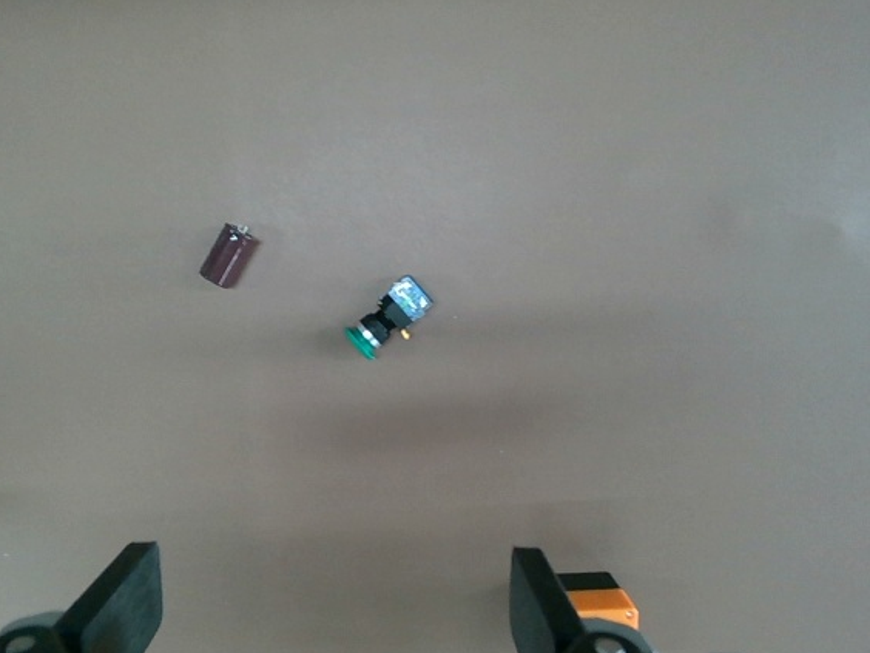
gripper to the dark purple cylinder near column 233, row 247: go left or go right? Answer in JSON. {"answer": "left"}
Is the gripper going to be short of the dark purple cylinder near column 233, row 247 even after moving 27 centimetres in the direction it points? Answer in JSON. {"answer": true}
